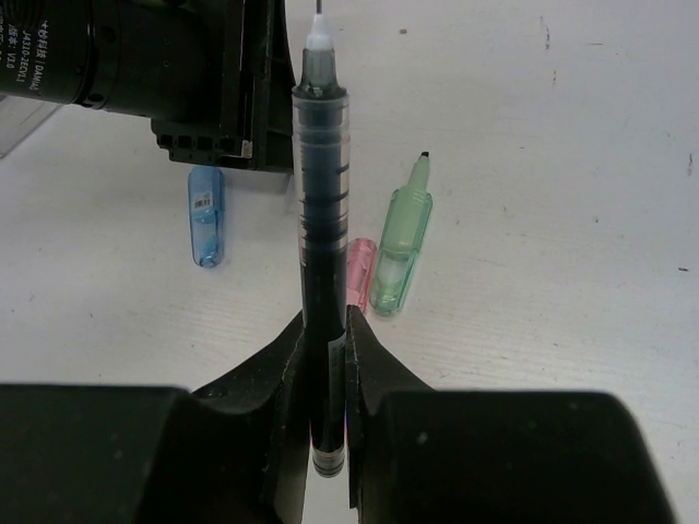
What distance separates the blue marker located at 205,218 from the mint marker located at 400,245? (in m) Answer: Looks like 0.148m.
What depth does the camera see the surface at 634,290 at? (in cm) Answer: Looks like 23.8cm.
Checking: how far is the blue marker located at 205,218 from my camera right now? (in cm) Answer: Somewhere near 31.7cm.
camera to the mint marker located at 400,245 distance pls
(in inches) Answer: Approximately 10.6in.
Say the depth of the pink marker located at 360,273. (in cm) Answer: 27.3cm.
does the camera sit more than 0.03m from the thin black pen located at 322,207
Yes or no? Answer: yes
